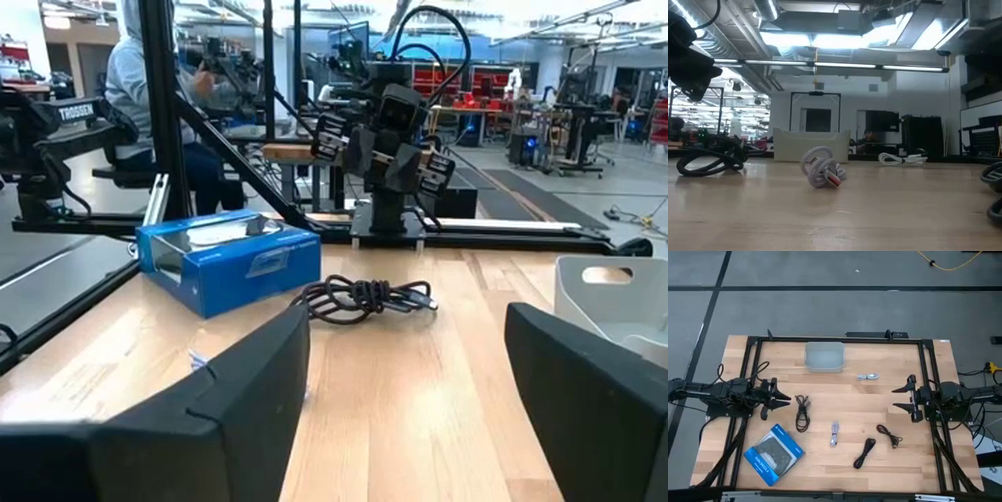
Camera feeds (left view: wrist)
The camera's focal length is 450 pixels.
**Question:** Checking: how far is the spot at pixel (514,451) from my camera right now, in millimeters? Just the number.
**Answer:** 318

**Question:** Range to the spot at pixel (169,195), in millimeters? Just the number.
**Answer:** 760

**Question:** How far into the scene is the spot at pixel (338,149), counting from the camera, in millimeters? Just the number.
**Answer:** 593

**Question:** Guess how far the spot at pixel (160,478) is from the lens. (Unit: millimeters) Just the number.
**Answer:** 43

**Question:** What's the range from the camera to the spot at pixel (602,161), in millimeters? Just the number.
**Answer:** 4940

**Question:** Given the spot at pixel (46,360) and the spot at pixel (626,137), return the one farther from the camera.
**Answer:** spot at pixel (626,137)

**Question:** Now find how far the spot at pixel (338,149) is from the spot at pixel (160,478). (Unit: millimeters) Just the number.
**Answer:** 572

